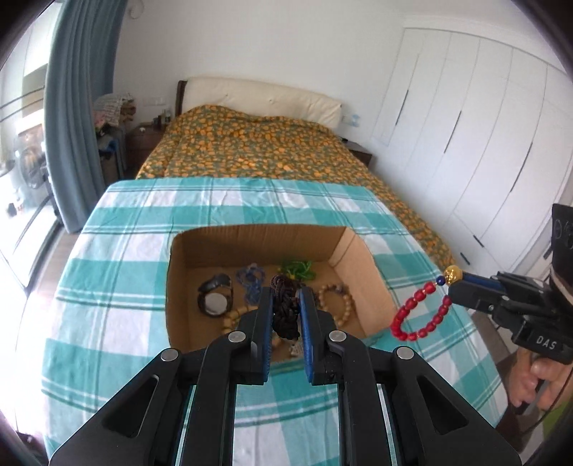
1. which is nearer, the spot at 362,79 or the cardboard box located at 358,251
cardboard box located at 358,251
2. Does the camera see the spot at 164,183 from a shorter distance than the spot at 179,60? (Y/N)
Y.
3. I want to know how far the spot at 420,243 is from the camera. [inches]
43.2
